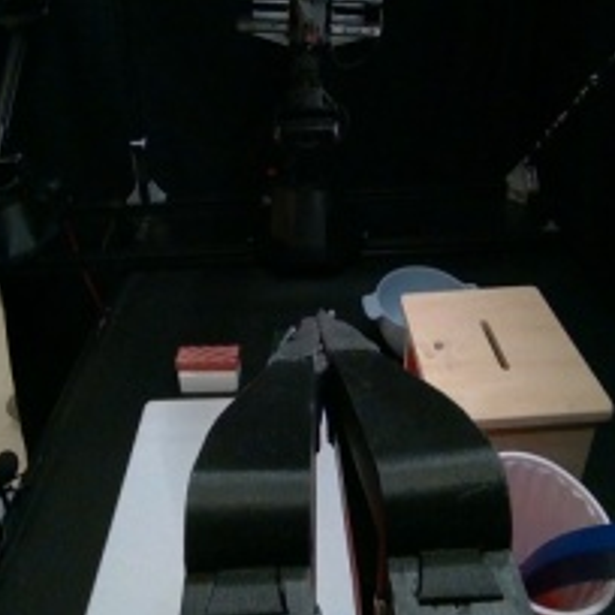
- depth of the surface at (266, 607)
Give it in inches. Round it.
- Its depth is about 3 in.
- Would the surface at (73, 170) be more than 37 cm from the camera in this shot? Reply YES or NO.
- YES.
